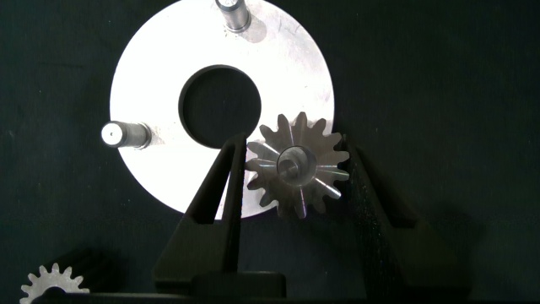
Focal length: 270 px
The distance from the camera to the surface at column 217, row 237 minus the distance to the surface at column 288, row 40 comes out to -0.092 m.
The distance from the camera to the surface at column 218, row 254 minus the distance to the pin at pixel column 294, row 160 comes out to -0.041 m.
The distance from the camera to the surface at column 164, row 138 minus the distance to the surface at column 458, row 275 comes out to 0.102 m.
